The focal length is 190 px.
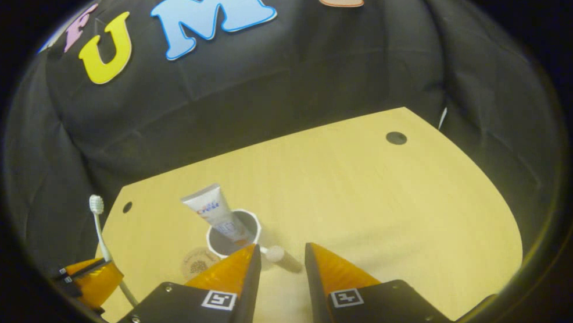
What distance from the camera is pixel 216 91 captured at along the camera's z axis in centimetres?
47.5

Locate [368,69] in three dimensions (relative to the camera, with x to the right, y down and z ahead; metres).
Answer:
(0.256, -0.326, 0.477)

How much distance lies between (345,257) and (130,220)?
23.64 inches

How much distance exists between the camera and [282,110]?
538 mm

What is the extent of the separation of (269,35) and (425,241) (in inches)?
23.78

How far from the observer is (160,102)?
0.47m

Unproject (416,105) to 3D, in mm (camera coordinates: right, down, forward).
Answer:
(483, -237, 541)

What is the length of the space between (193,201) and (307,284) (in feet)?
0.68

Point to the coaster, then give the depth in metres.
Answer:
(197,263), 0.275 metres

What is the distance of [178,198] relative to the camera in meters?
0.44

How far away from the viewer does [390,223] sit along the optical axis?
25.8cm

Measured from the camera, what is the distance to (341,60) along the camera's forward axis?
0.45 metres

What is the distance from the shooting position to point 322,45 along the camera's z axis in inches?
16.38

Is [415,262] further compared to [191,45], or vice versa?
[191,45]

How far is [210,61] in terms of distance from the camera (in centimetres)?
41.5

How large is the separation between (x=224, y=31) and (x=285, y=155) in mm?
423

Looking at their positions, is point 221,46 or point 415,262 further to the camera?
point 221,46

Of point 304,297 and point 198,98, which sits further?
point 198,98
